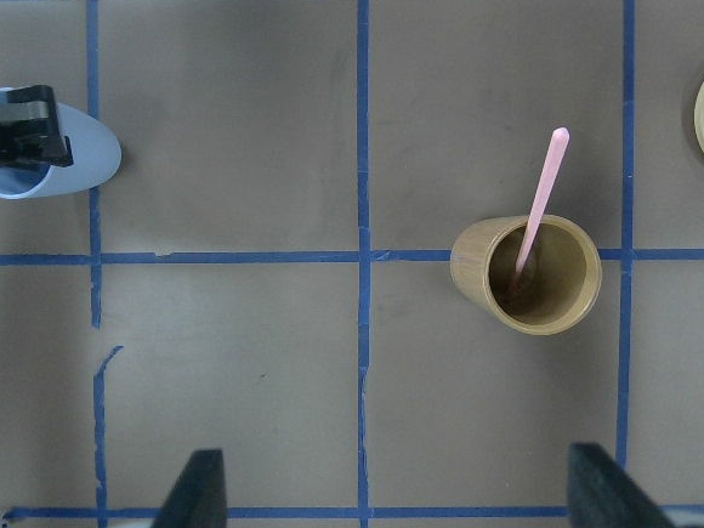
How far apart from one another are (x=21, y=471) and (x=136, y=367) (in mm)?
150

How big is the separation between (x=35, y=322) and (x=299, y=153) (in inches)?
11.36

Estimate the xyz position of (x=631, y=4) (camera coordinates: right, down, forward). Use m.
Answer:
(0.247, -0.230, 0.494)

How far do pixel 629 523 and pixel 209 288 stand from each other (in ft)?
1.46

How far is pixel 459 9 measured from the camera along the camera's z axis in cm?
49.6

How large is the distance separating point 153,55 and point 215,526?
0.47 metres

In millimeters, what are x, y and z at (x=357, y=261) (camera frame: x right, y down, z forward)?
(5, -2, 513)

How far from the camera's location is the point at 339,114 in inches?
19.82

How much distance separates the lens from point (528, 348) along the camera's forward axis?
0.52 metres

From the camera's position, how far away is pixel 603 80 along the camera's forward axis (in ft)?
1.64

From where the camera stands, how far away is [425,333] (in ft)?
1.70

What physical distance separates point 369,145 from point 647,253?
0.883 feet

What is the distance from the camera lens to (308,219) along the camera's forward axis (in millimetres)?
511

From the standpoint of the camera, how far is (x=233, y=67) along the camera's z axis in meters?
0.50

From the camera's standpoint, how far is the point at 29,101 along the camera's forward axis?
374mm

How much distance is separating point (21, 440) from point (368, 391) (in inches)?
12.92

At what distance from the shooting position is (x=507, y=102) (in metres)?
0.50

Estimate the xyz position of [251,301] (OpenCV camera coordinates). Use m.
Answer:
(-0.091, 0.034, 0.516)
